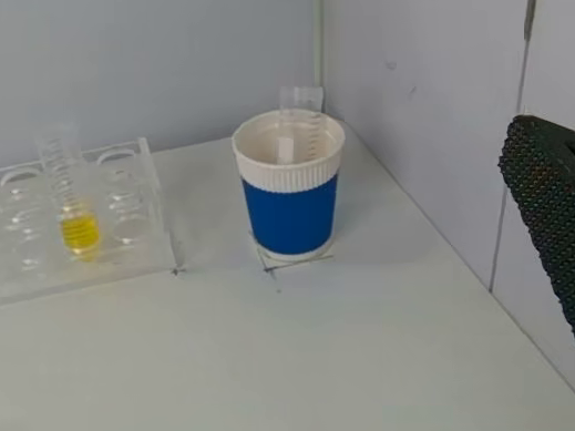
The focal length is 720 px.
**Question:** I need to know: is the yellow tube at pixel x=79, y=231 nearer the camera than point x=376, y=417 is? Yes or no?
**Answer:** No

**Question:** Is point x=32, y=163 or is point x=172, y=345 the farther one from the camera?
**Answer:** Point x=32, y=163

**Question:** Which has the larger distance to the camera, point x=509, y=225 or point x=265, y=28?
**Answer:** Point x=265, y=28

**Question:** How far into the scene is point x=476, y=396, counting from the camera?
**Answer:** 43.4 cm

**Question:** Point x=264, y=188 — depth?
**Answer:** 49.0 cm

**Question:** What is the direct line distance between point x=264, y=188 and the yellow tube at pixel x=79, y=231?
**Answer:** 13.3 cm

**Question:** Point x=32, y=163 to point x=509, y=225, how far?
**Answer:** 41.1 cm

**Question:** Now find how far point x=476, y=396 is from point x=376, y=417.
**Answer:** 5.9 cm

